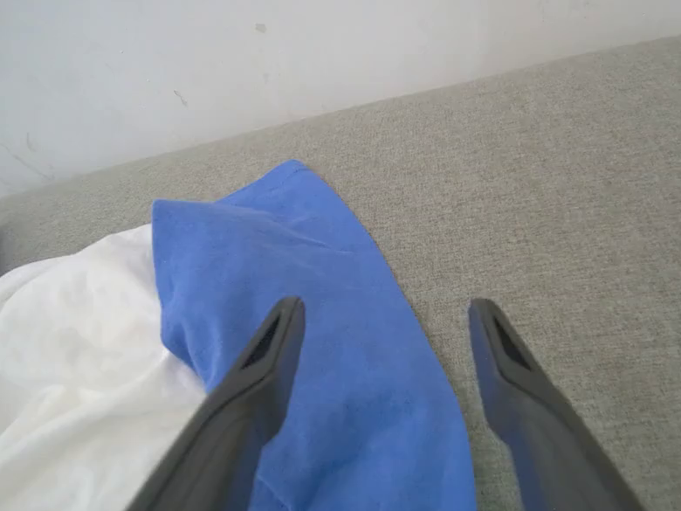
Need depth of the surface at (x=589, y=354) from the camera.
It's about 6.3 inches away.
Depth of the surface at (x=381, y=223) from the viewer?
It's 9.6 inches away.
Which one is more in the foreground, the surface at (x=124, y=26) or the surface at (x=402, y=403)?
The surface at (x=402, y=403), I think.
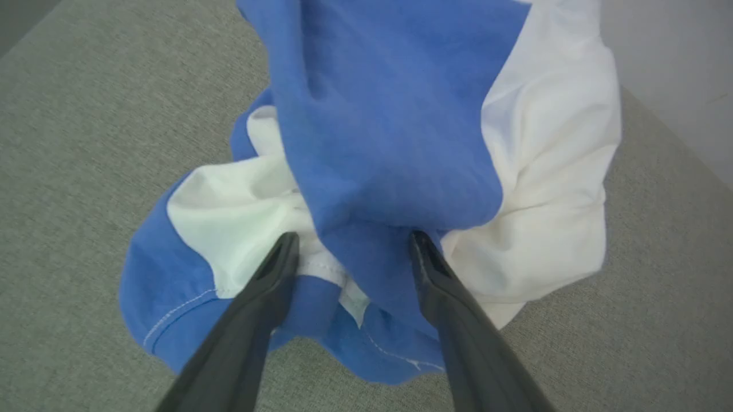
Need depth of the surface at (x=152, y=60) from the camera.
It's about 7.7 inches away.
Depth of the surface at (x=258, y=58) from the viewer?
It's 8.1 inches away.
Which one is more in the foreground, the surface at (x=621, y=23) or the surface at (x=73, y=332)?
The surface at (x=73, y=332), I think.
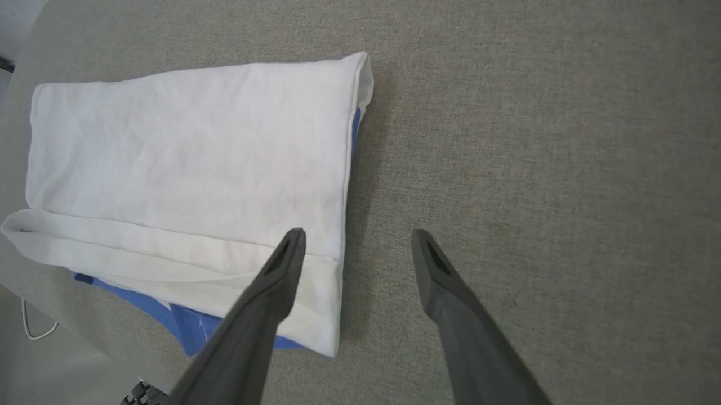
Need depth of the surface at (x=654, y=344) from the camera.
It's about 4.9 inches away.
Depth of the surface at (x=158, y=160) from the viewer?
It's 8.6 inches away.
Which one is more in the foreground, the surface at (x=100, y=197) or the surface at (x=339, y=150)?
The surface at (x=339, y=150), I think.
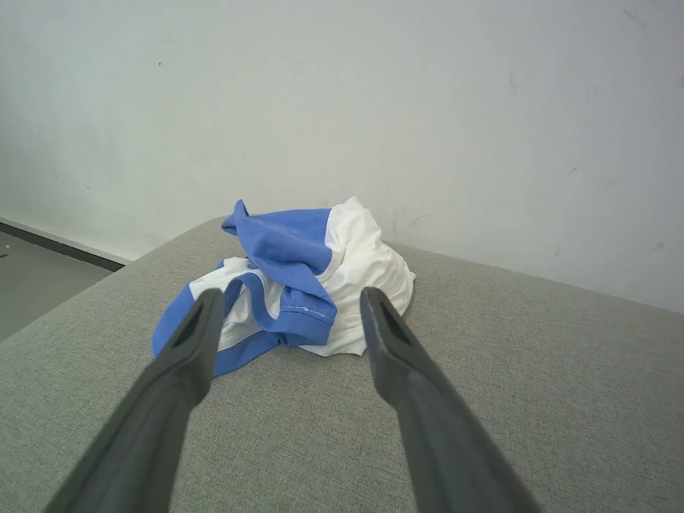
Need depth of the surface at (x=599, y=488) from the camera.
It's about 8.9 inches away.
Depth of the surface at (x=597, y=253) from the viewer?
It's 23.1 inches away.
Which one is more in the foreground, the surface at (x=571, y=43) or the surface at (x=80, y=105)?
The surface at (x=571, y=43), I think.
